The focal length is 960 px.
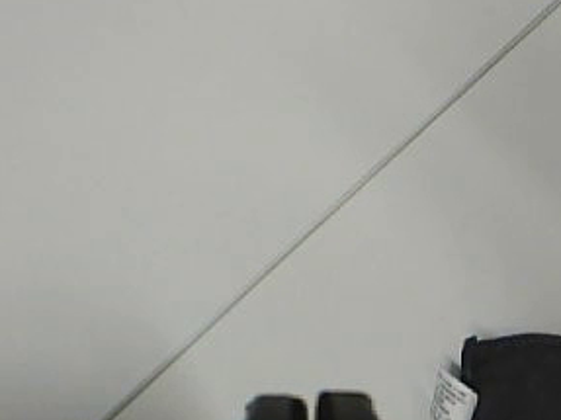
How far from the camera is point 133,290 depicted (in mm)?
573

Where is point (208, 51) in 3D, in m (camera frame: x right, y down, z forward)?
(-0.046, -0.101, 0.618)

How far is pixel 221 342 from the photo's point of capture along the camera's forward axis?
52.6 centimetres

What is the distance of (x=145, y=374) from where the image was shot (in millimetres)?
544

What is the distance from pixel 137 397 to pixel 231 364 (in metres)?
0.063

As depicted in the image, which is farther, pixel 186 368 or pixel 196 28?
pixel 196 28

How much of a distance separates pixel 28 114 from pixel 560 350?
0.419 m

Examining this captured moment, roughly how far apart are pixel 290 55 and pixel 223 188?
0.091 m

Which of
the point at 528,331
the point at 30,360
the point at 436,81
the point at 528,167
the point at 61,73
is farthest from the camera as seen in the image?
the point at 61,73

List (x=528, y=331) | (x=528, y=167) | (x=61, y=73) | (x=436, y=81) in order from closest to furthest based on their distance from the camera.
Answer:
(x=528, y=331)
(x=528, y=167)
(x=436, y=81)
(x=61, y=73)

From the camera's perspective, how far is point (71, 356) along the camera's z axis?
0.578 metres

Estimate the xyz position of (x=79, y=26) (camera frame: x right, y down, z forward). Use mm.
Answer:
(-144, -132, 696)

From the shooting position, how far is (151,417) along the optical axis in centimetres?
53.2

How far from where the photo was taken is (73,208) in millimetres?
627

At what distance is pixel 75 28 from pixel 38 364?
0.818 ft

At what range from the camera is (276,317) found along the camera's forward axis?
1.687 feet

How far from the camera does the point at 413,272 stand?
1.582 feet

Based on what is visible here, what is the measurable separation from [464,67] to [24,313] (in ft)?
1.022

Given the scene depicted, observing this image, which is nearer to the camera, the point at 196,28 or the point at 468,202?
the point at 468,202

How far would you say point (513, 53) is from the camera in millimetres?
501

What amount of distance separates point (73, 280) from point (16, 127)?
0.145 meters

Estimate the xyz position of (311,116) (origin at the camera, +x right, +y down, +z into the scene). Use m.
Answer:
(0.018, -0.054, 0.555)

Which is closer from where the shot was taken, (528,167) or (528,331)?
(528,331)
